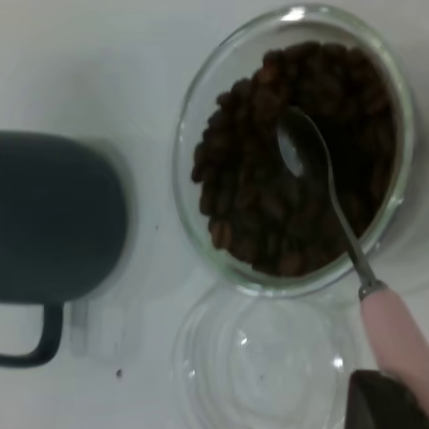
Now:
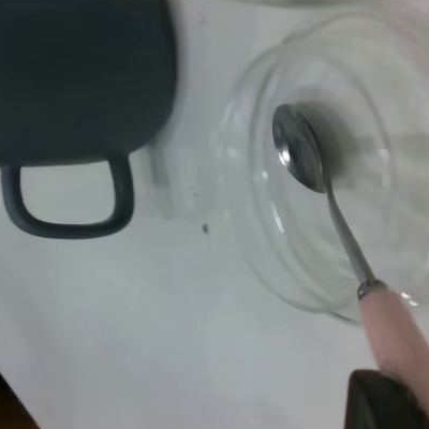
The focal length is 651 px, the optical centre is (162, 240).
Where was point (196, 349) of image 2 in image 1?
out of view
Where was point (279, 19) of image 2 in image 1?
hidden
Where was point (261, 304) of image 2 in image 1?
out of view
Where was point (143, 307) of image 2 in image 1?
[24, 423]
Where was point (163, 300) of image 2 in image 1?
[52, 422]
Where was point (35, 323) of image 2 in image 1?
out of view
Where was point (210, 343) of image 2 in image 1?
out of view
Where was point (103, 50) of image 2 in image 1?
[82, 231]
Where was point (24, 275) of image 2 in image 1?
out of view
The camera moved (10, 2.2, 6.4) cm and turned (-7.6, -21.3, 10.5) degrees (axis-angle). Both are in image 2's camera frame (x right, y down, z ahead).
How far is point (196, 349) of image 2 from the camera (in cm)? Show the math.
Same point in image 1: out of view, so can't triangulate
Depth ≈ 31.9 cm
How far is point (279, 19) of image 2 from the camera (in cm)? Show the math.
Same point in image 1: hidden, so can't triangulate
Depth ≈ 21.7 cm
